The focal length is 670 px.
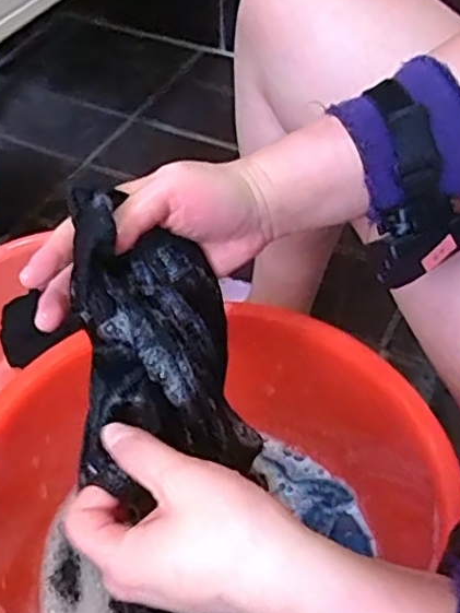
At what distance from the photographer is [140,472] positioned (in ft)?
0.982

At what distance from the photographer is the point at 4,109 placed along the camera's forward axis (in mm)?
1270

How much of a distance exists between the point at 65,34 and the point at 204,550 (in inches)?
50.52

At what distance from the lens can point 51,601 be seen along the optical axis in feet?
1.813

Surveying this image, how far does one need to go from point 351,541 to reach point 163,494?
13.58 inches

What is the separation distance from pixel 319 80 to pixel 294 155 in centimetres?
14.6

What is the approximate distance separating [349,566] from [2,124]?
46.66 inches

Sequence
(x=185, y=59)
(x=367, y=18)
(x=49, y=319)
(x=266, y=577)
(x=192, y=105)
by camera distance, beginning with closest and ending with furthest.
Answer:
1. (x=266, y=577)
2. (x=49, y=319)
3. (x=367, y=18)
4. (x=192, y=105)
5. (x=185, y=59)

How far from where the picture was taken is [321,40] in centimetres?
50.7

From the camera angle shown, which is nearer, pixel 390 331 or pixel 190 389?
pixel 190 389

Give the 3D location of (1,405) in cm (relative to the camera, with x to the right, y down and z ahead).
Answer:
(-17.5, 7.6, 50.3)

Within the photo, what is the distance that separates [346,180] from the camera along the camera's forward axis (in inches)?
15.72

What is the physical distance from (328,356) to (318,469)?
5.99 inches

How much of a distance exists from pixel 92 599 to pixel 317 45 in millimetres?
482

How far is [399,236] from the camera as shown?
40.9 cm

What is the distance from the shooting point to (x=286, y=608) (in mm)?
255

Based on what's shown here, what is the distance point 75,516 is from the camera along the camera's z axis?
1.017ft

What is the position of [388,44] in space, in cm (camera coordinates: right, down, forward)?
(11.5, -19.0, 49.7)

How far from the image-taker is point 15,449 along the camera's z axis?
1.716 ft

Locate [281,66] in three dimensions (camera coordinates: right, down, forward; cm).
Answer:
(4.0, -18.9, 53.9)

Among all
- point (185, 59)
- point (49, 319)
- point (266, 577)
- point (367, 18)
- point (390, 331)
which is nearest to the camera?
point (266, 577)

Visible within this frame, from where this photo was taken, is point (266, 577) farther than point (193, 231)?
No

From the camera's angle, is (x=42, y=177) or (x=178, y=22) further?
(x=178, y=22)
